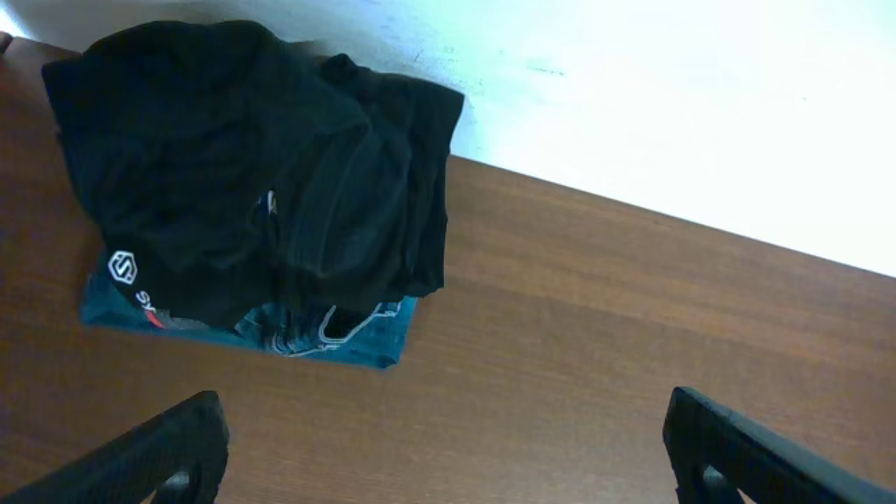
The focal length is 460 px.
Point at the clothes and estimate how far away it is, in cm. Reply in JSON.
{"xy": [198, 140], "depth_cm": 28.5}
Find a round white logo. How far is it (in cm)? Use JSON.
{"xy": [123, 266], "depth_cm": 31.3}
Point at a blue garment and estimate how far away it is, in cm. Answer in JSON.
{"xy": [338, 336], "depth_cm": 36.3}
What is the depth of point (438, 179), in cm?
43.0
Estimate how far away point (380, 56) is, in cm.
41.5
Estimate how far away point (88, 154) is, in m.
0.274
